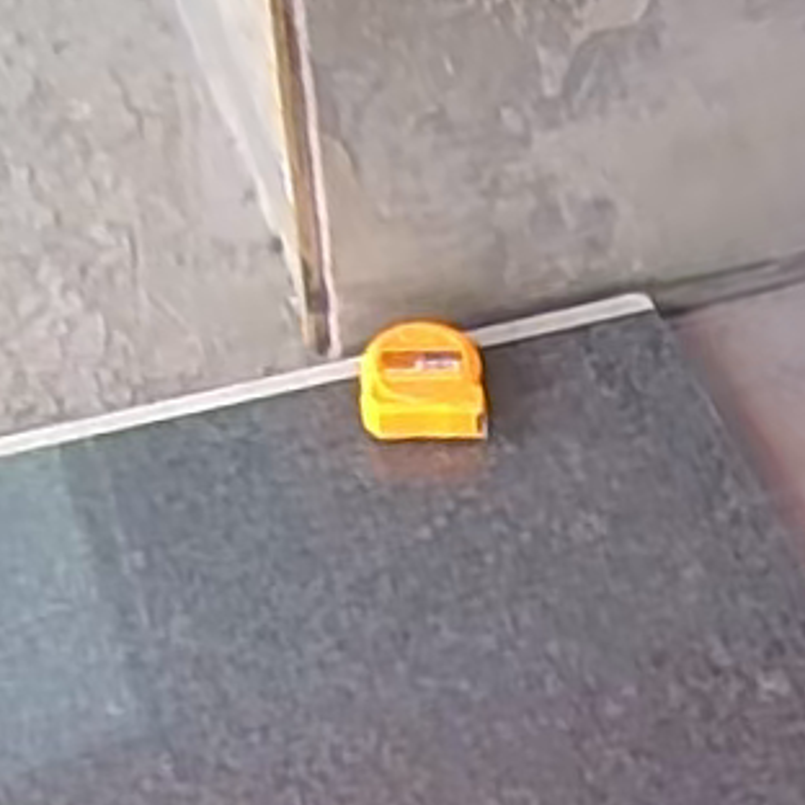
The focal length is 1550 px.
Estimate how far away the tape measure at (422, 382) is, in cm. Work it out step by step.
Endpoints: (358, 382), (485, 383)
Real span: about 6.2 cm
Span in the image = sqrt((485 - 358)^2 + (383 - 382)^2) = 127 px
Distance = focal length * real span / span in the image = 1550 * 6.2 / 127 = 75.7 cm
